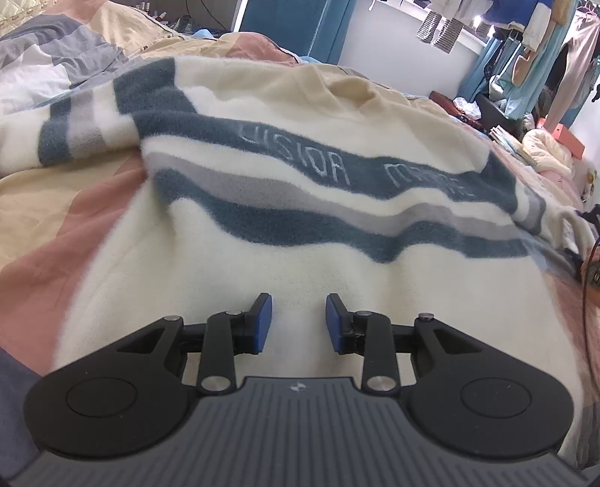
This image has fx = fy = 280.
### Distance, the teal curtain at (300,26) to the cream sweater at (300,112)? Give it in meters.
0.99 m.

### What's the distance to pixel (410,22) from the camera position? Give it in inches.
59 in.

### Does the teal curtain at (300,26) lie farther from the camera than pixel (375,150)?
Yes.

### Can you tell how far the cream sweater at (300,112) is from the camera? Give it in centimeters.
36 cm.

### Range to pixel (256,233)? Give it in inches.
7 in.

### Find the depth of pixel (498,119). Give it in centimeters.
138 cm.

